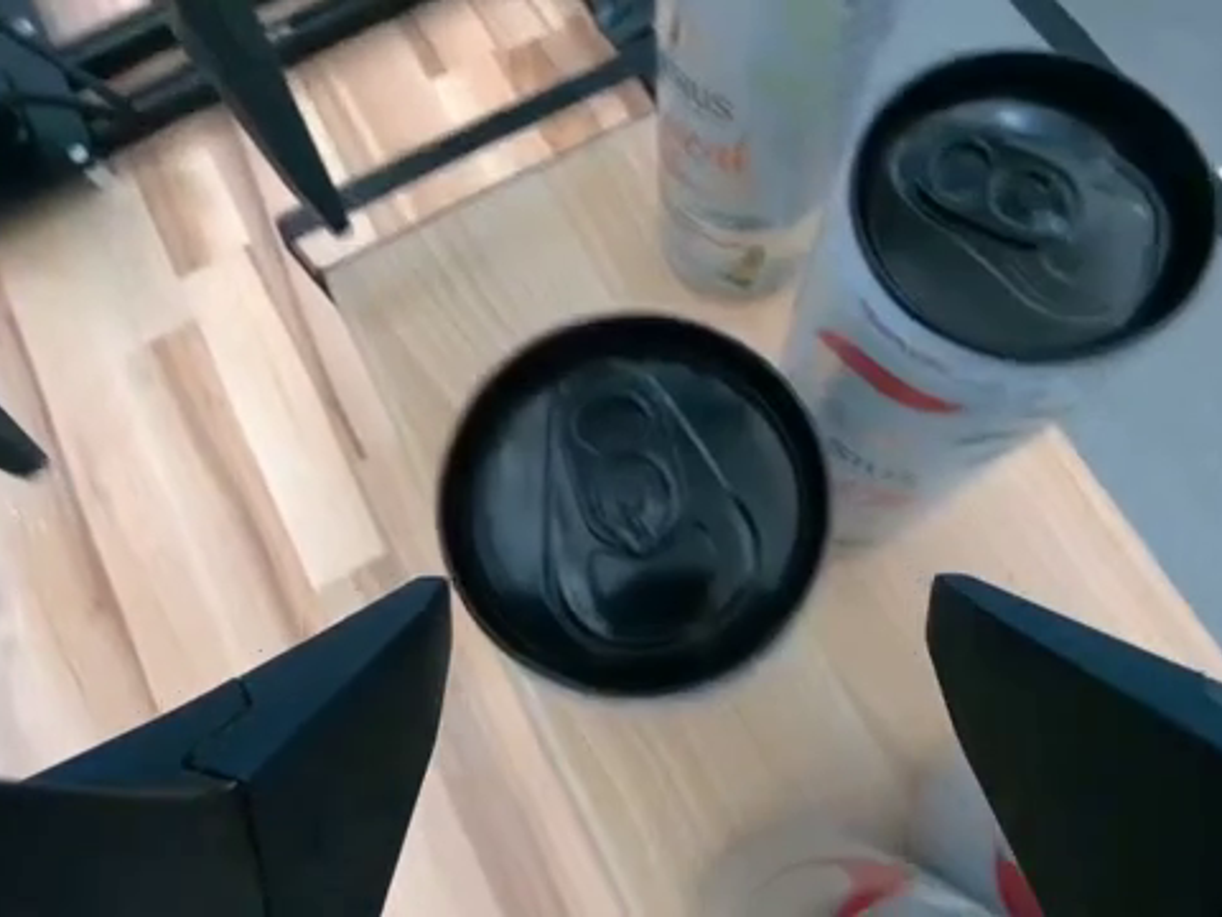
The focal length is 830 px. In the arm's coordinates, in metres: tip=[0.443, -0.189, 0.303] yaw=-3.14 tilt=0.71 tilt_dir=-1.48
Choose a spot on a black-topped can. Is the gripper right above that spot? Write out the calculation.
Black-topped can: at (635, 497)
Spot straight below the gripper: (703, 607)
Offset right in the image ~ -0.009 m
Offset up in the image ~ 0.015 m
Image right, in the arm's axes = (cos(yaw), sin(yaw)) = (cos(-3.14), sin(-3.14)) = (-1.000, -0.002)
Image up, in the arm's axes = (-sin(yaw), cos(yaw)) = (0.002, -1.000)
Move = offset right * image right + offset up * image up = -0.009 * (-1.000, -0.002) + 0.015 * (0.002, -1.000) = (0.009, -0.015) m
Target = tip + move = (0.443, -0.189) + (0.009, -0.015) = (0.452, -0.204) m
Distance to move = sqrt(0.009**2 + (-0.015)**2) = 0.017 m
Lined up (within 0.02 m)? 0.017 < 0.02, so yes
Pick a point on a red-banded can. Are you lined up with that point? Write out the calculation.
Red-banded can: at (1011, 230)
Spot straight below the gripper: (703, 607)
Offset right in the image ~ 0.047 m
Offset up in the image ~ 0.056 m
Image right, in the arm's axes = (cos(yaw), sin(yaw)) = (cos(-3.14), sin(-3.14)) = (-1.000, -0.002)
Image up, in the arm's axes = (-sin(yaw), cos(yaw)) = (0.002, -1.000)
Move = offset right * image right + offset up * image up = 0.047 * (-1.000, -0.002) + 0.056 * (0.002, -1.000) = (-0.047, -0.056) m
Target = tip + move = (0.443, -0.189) + (-0.047, -0.056) = (0.396, -0.245) m
Distance to move = sqrt((-0.047)**2 + (-0.056)**2) = 0.073 m
Lined up (within 0.02 m)? 0.073 >= 0.02, so no
